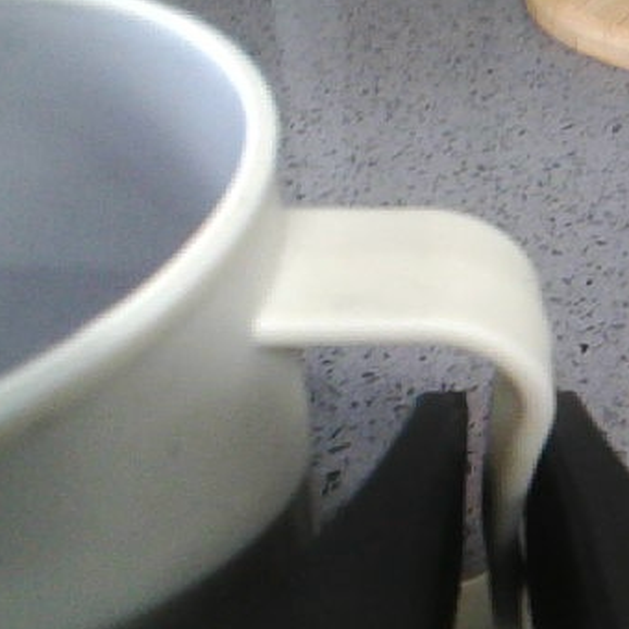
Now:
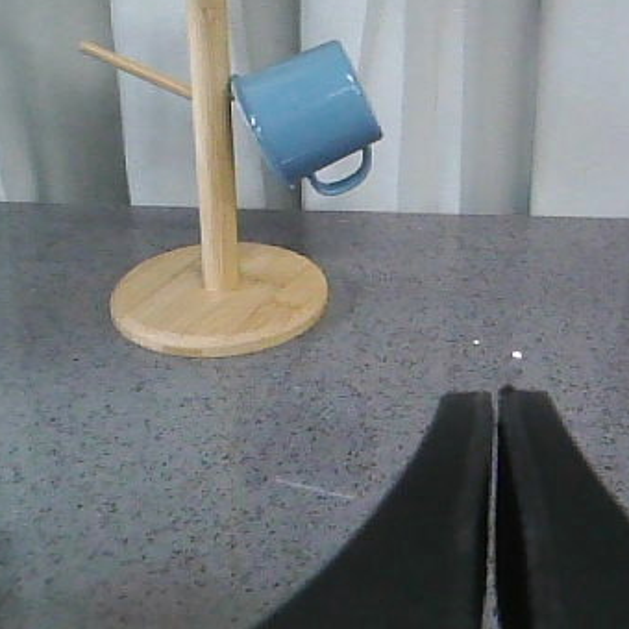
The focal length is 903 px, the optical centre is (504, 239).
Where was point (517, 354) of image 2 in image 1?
out of view
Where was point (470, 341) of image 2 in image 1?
out of view
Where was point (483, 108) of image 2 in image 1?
out of view
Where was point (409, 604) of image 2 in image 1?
on the gripper
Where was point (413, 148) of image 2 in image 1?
out of view
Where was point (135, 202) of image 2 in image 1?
out of view
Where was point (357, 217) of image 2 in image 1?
out of view
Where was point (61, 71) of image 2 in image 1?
out of view
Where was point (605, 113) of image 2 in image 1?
out of view
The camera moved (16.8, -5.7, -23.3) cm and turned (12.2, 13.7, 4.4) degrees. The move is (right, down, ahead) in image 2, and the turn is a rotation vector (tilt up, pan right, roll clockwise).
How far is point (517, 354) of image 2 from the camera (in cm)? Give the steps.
Same point in image 1: out of view, so can't triangulate
Depth ≈ 55.8 cm
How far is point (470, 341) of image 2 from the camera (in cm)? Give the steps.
Same point in image 1: out of view, so can't triangulate
Depth ≈ 56.8 cm
